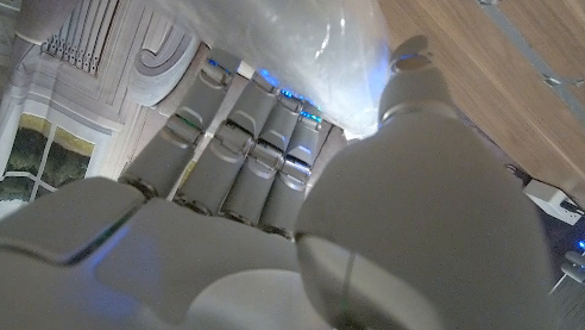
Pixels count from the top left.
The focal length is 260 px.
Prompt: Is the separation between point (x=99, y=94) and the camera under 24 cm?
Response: No

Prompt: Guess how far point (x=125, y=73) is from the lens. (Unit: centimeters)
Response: 49.8 cm

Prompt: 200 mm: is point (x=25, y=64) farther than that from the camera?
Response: Yes

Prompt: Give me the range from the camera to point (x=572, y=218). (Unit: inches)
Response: 32.2 in

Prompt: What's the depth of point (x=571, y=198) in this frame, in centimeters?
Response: 78.4 cm

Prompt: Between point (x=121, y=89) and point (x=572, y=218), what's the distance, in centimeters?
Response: 121.9 cm

